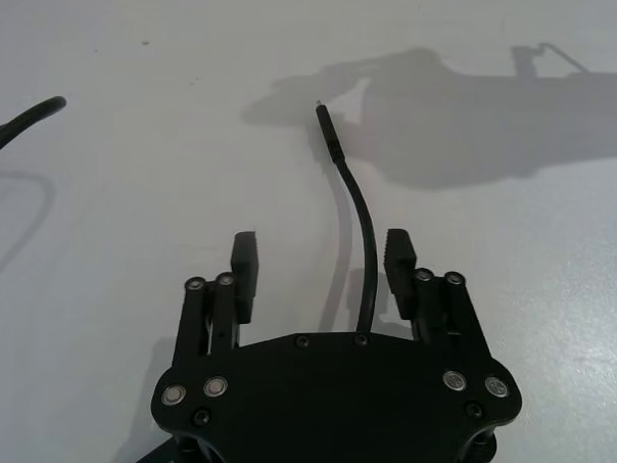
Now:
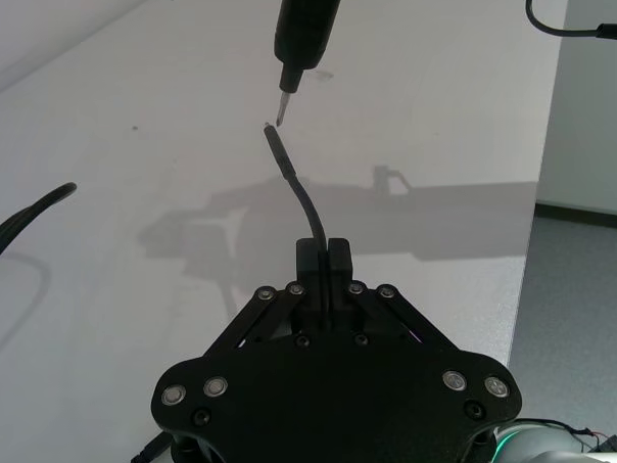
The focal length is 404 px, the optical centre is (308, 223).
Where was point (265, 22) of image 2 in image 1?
out of view
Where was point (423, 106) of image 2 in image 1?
[509, 15]
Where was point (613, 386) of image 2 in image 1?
out of view
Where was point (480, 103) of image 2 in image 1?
[589, 9]
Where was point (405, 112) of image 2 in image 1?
[485, 22]
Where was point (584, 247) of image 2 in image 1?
out of view
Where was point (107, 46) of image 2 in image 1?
out of view
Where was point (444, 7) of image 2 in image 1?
out of view
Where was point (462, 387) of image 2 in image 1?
on the gripper
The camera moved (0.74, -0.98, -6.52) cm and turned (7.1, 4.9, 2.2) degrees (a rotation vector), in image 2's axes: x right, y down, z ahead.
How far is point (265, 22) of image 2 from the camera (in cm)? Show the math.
Match in image 1: out of view, so can't triangulate
Depth by eye ≈ 54.1 cm
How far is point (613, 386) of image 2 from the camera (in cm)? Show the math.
Match in image 1: out of view, so can't triangulate
Depth by eye ≈ 88.5 cm
